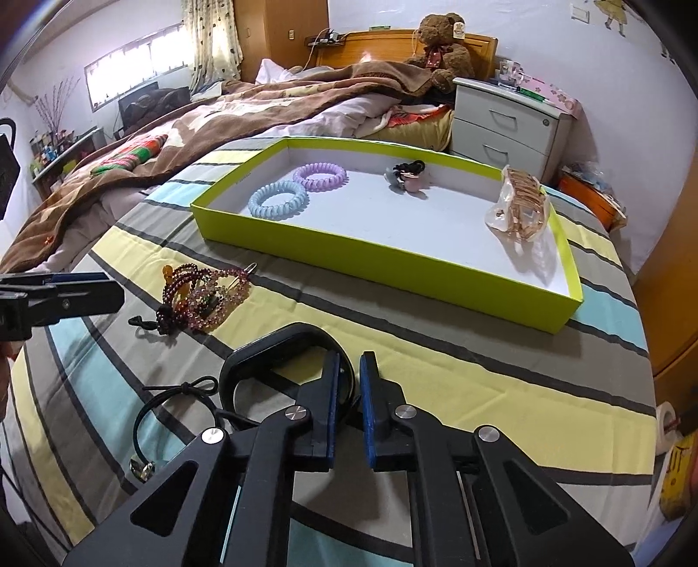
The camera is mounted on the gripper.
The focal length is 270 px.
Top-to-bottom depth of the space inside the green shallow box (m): 0.031
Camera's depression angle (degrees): 50
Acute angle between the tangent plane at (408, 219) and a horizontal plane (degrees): 1
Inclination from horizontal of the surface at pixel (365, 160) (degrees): 75
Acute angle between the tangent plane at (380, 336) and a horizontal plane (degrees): 0
